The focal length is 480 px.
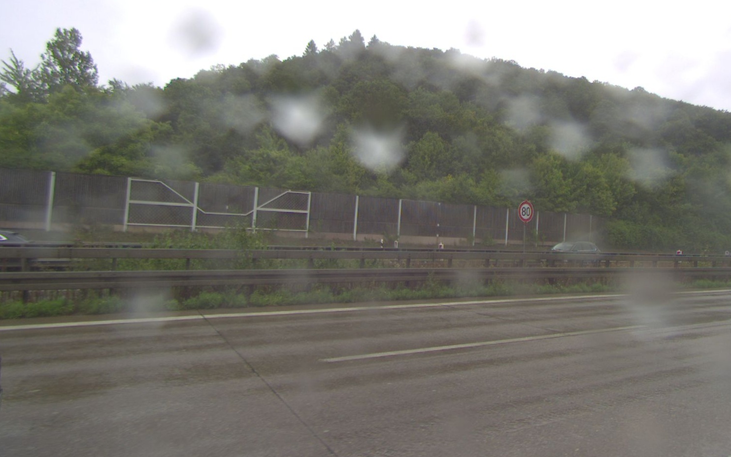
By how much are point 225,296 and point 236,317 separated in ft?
1.63

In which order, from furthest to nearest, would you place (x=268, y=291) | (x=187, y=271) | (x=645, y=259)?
(x=645, y=259) > (x=268, y=291) > (x=187, y=271)

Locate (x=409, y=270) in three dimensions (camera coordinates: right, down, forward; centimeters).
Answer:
(112, 103, 1227)

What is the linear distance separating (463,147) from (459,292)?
144 ft

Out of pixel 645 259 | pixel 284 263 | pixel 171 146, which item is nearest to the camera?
pixel 284 263

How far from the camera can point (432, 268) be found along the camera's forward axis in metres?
12.6

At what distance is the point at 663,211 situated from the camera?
59963mm

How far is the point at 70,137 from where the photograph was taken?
106 feet

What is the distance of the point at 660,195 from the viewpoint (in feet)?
196

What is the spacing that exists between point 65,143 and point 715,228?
70.7 metres

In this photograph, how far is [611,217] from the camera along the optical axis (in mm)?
54955

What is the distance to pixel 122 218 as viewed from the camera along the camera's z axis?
32153mm

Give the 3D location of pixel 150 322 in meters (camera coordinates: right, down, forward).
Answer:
(-4.02, 1.70, 9.43)

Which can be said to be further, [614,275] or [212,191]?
[212,191]

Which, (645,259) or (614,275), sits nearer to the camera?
(614,275)

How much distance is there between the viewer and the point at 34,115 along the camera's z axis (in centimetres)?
3320

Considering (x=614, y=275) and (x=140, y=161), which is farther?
(x=140, y=161)

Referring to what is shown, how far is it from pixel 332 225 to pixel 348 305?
28.2m

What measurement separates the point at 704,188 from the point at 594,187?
2108 centimetres

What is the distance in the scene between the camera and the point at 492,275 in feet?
43.9

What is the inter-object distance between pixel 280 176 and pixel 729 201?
6759 cm

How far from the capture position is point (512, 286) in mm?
13349

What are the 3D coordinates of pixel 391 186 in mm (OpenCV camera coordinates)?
(2170, -3345, 40546)
